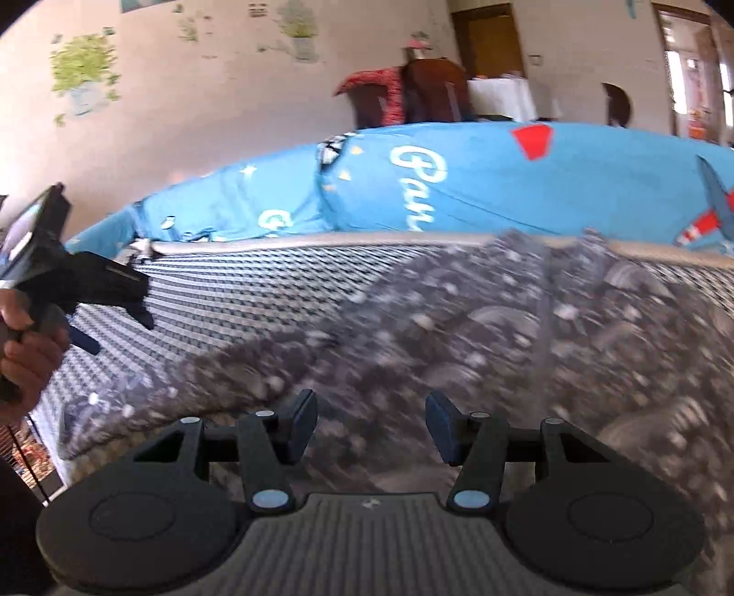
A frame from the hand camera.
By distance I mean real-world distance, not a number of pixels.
The vector from the spot at pixel (223, 135) to the spot at pixel (411, 185) has a length of 52.1 in.
Between the spot at pixel (504, 46) and the spot at pixel (191, 236), the one lying at greater depth is the spot at pixel (504, 46).
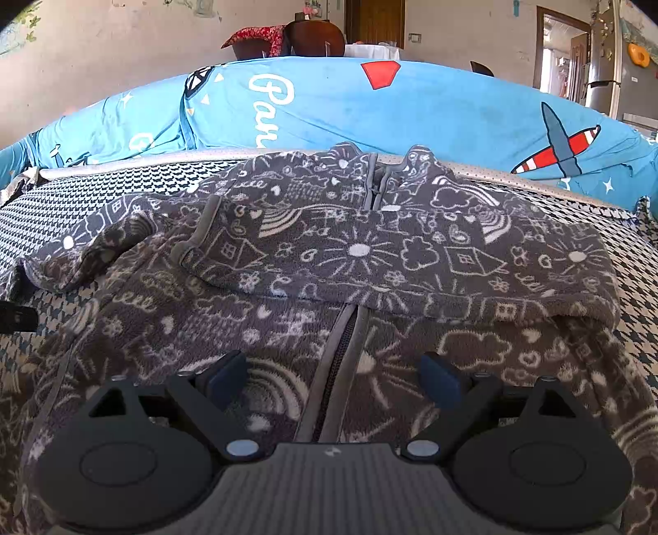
The vector from the spot at pixel (412, 295) to the spot at pixel (205, 423) has a length of 5.3 in.
Between the spot at pixel (265, 360) and the spot at pixel (254, 494), the one lying at greater depth is the spot at pixel (265, 360).
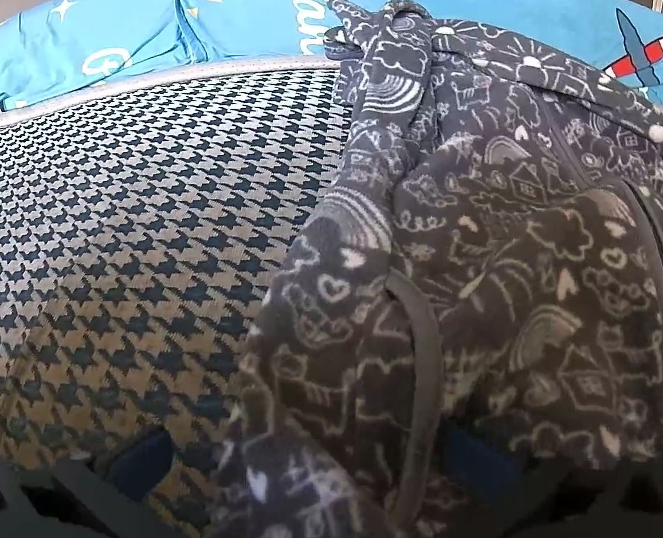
The vector from the spot at pixel (165, 261) to the spot at pixel (505, 387) has a length of 7.4 in.
Between the spot at pixel (165, 261) and the spot at pixel (576, 95), the one lying at greater depth is the spot at pixel (576, 95).
